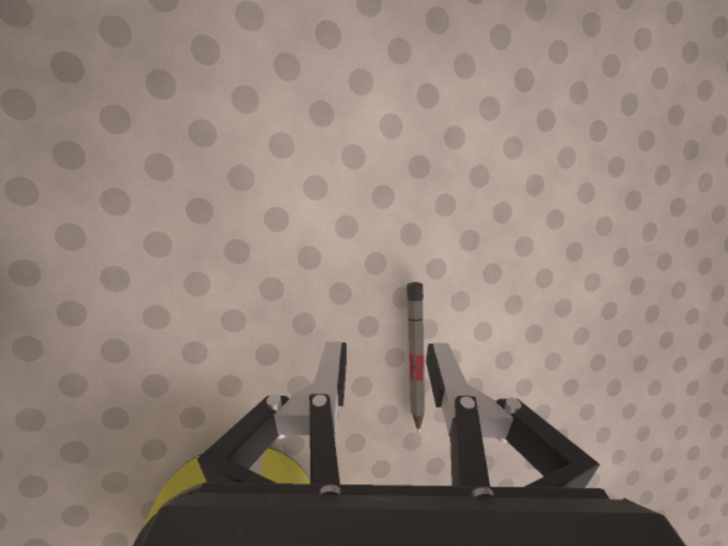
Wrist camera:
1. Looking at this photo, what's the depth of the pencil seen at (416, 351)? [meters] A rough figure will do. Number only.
0.18
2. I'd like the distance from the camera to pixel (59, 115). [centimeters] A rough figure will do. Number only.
14
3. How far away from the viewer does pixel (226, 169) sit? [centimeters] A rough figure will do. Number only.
15
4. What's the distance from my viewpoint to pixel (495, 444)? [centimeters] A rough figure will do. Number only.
21
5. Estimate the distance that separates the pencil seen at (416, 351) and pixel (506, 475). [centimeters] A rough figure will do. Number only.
12
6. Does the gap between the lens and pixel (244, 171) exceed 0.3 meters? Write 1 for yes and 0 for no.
0
